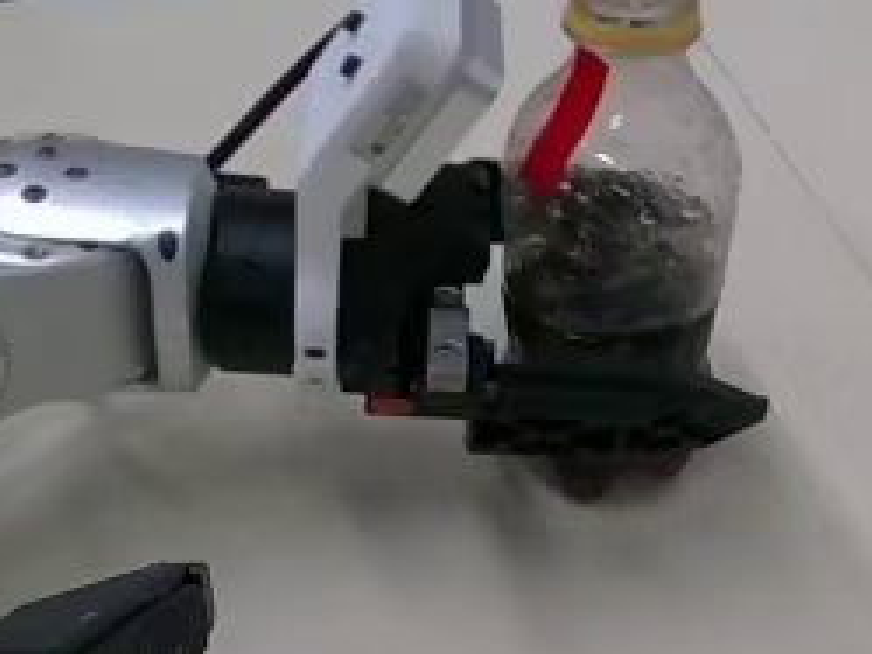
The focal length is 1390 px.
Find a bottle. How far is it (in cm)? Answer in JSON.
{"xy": [621, 180], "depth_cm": 34.9}
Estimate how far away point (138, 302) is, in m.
0.342
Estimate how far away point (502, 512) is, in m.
0.398
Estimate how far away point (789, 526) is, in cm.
39.6
